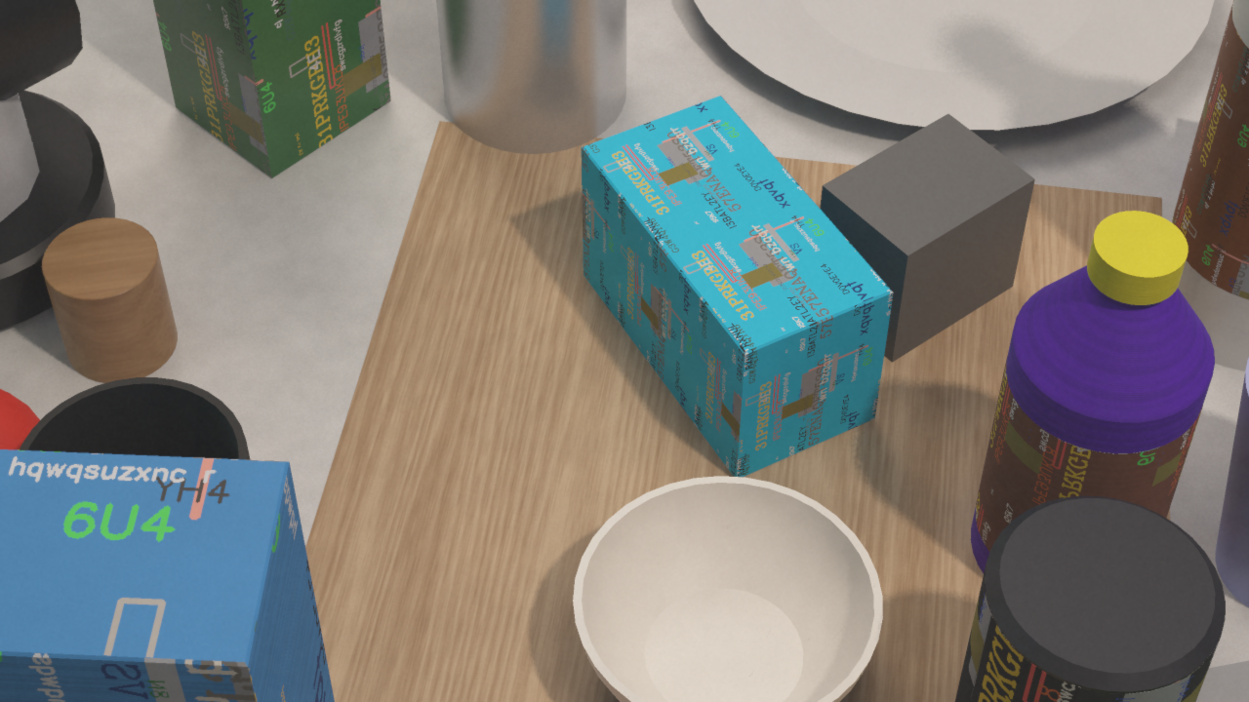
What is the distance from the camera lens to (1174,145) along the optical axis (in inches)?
36.94

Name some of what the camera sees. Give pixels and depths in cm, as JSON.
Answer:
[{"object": "cylinder", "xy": [110, 299], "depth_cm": 80.7}, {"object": "bottle", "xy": [1099, 382], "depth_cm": 68.1}]

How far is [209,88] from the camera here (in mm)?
915

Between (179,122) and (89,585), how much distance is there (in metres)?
0.460

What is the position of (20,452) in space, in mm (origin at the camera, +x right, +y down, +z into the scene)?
(-160, 27, 550)

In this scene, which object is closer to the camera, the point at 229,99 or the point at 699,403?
the point at 699,403

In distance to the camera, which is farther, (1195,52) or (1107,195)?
(1195,52)

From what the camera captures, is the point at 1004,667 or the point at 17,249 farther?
the point at 17,249

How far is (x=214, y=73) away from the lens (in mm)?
903

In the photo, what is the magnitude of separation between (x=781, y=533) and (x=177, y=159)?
34.2cm

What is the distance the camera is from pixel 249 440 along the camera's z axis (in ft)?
2.701

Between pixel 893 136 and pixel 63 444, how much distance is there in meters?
0.403

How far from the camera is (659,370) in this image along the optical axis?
842 millimetres

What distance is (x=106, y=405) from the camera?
731 mm

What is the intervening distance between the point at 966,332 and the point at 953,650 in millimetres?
158

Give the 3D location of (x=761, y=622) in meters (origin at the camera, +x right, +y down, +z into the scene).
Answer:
(0.050, 0.099, 0.761)

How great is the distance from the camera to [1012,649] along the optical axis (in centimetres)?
63.5

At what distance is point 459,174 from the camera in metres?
0.924
